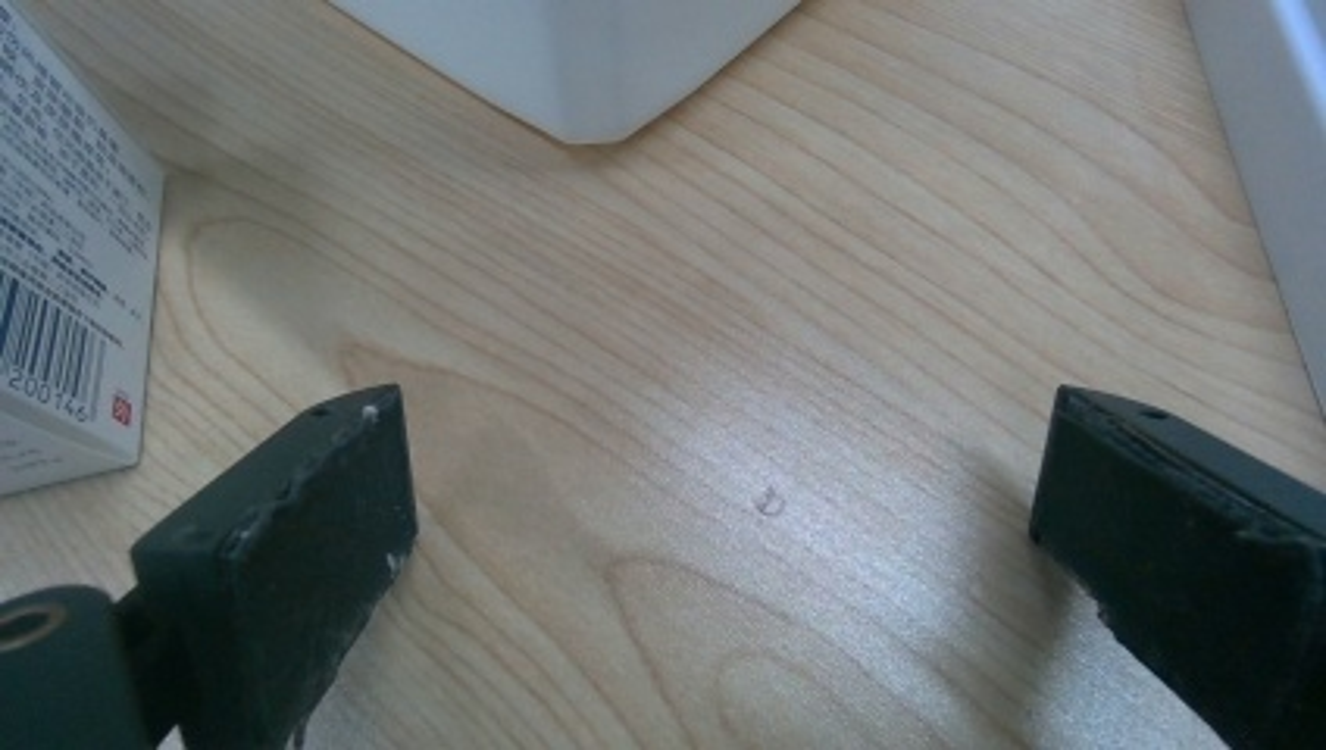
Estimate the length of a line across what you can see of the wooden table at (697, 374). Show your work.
Real span ≈ 18.9 cm
Edge pixels: (151, 374), (1302, 374)
Apparent span = 1302 − 151 = 1151 px
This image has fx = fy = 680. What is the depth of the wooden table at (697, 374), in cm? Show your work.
Depth = focal length × real span / apparent span = 680 × 18.9 / 1151 = 11.2 cm
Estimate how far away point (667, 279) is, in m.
0.119
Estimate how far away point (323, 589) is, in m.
0.067
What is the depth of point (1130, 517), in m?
0.070
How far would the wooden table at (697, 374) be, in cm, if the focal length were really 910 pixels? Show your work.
Depth = focal length × real span / apparent span = 910 × 18.9 / 1151 = 14.9 cm
